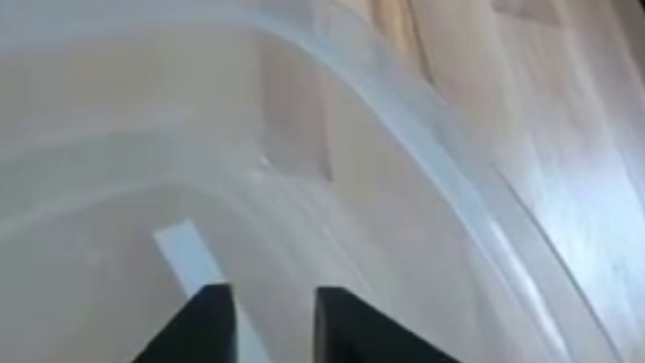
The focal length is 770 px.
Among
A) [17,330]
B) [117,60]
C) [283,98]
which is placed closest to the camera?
[17,330]

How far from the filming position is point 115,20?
179 millimetres

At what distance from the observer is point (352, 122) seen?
9.84 inches

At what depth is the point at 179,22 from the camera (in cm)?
19.3

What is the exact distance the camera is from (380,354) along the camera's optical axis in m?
0.09

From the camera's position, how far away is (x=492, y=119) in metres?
0.29

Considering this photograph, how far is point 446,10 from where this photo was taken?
0.32m

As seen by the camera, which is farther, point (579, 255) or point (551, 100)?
point (551, 100)

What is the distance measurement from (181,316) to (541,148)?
0.23 m

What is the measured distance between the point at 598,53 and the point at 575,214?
97mm

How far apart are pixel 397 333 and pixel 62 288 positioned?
0.369 ft

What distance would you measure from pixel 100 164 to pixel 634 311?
7.26 inches

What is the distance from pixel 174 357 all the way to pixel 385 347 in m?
0.02

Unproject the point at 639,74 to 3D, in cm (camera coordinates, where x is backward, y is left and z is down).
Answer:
(-35.7, -13.6, -4.6)

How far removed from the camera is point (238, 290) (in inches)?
7.91

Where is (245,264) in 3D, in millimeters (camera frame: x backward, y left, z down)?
(-206, 21, 22)

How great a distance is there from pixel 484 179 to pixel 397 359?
0.472 ft

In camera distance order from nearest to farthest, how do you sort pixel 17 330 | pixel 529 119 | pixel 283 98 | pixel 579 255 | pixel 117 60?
pixel 17 330, pixel 117 60, pixel 283 98, pixel 579 255, pixel 529 119

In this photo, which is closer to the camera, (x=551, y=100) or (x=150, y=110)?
(x=150, y=110)

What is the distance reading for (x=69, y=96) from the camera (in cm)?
19.5

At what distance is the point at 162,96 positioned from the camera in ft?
0.71

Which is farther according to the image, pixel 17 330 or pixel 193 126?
pixel 193 126

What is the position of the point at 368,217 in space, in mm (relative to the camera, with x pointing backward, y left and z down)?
(-235, -13, 11)
